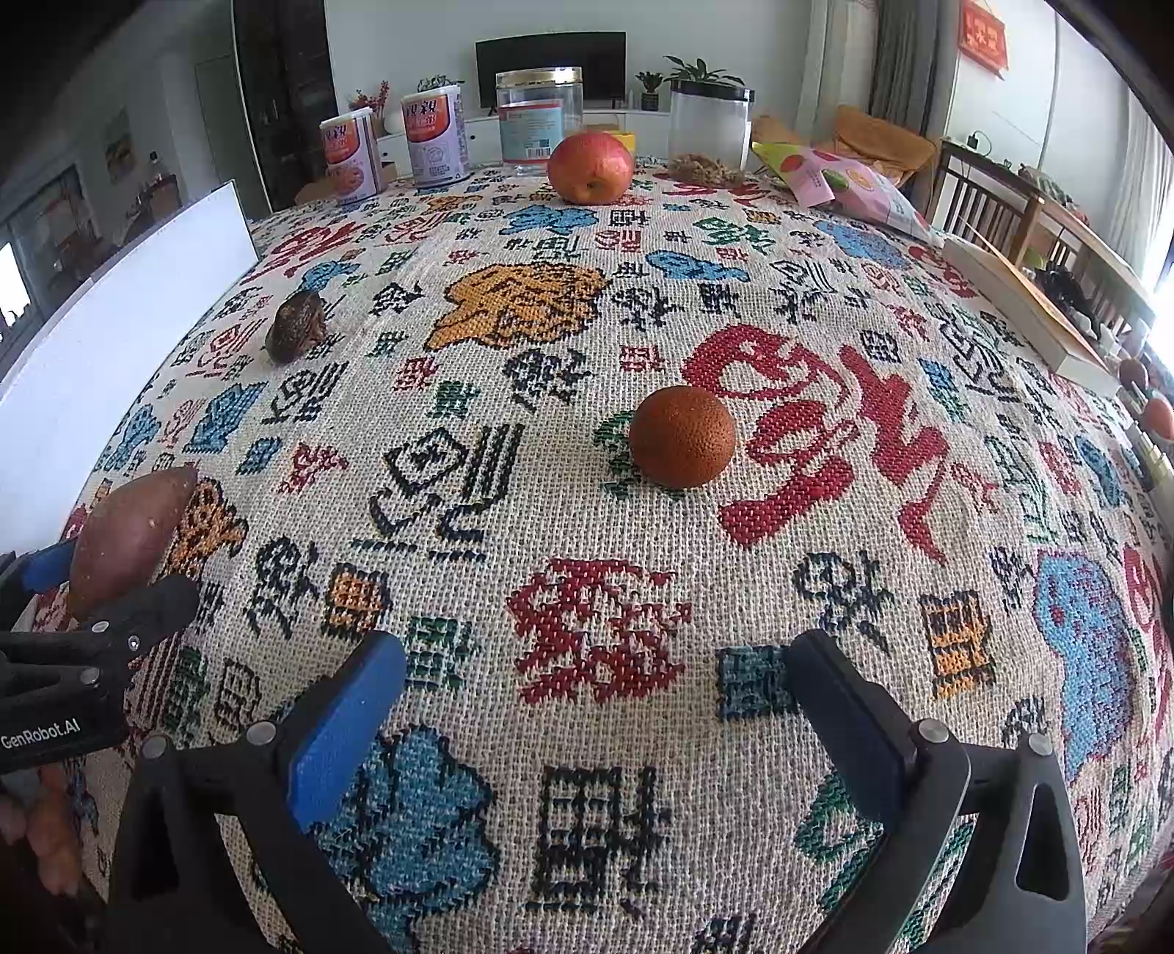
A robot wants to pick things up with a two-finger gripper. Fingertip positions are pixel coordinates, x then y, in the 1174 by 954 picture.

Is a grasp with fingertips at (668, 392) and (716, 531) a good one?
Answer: Yes

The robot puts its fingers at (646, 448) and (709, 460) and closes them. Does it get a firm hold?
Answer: No

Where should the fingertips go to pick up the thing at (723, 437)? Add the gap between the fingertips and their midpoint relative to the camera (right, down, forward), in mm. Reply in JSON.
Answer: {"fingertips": [[595, 437], [759, 472]], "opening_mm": 54, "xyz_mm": [27, -16, 141]}

